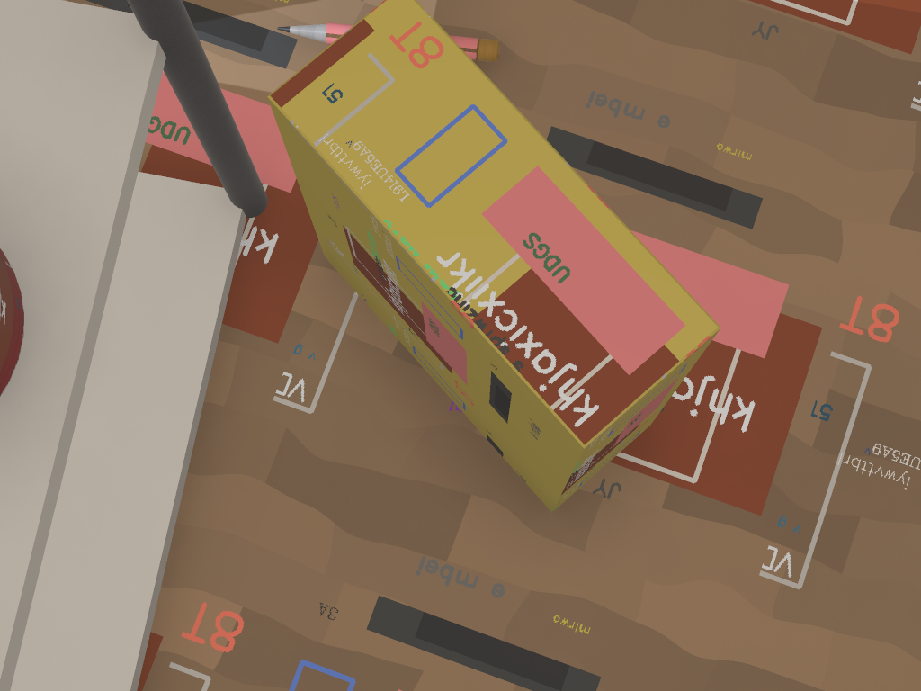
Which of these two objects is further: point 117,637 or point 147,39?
point 117,637

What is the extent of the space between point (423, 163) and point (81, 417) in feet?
0.857

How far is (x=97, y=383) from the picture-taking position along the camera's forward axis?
0.724m

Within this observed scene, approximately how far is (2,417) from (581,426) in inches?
7.29

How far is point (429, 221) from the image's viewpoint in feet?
1.737

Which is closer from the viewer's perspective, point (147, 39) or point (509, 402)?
point (147, 39)

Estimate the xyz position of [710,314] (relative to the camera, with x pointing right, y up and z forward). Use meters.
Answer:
(0.115, 0.014, 0.743)

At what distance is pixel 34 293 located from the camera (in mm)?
526

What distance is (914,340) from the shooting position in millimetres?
740

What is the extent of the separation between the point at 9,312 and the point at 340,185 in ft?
0.384

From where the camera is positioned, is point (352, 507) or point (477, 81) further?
point (352, 507)

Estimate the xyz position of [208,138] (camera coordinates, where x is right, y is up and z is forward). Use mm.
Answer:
(-100, 82, 641)

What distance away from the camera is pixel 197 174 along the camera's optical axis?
2.486ft

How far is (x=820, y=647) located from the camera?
2.339ft

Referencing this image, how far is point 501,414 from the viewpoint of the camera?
62.5 centimetres

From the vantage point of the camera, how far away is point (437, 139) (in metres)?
0.535

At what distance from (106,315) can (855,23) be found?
377mm
